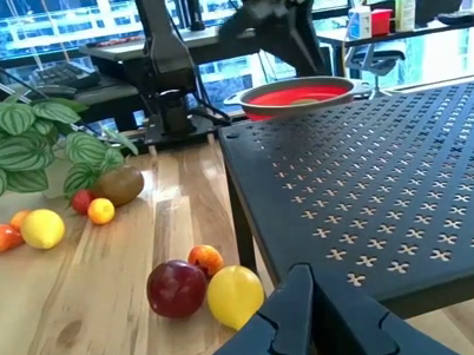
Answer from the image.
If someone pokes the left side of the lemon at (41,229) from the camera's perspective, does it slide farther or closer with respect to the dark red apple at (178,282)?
Closer
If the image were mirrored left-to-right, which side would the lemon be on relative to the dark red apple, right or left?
Right
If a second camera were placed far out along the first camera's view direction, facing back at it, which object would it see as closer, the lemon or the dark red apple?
The lemon
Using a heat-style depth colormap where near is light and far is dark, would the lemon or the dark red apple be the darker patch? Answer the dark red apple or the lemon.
The lemon
